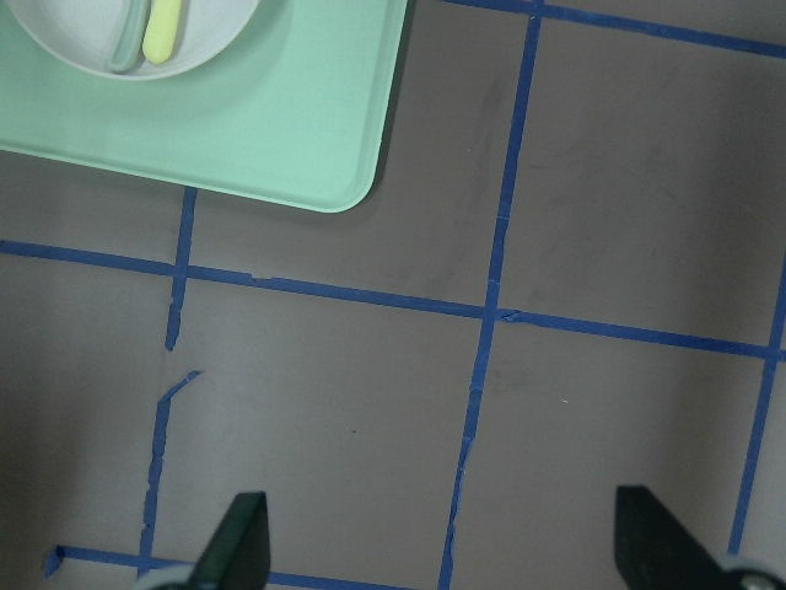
Up or down from the gripper's aim in the wrist cam: how far to the plate at x=77, y=31? A rough figure will do. Spell it out.
Up by two hundred twenty-nine millimetres.
The gripper must shift which way to line up with the plate at x=77, y=31, left or right?
Left.
How far should the end effector advance along its axis to be level with the plate at x=77, y=31? A rough figure will do. Spell it out.
Two hundred eighty-eight millimetres.
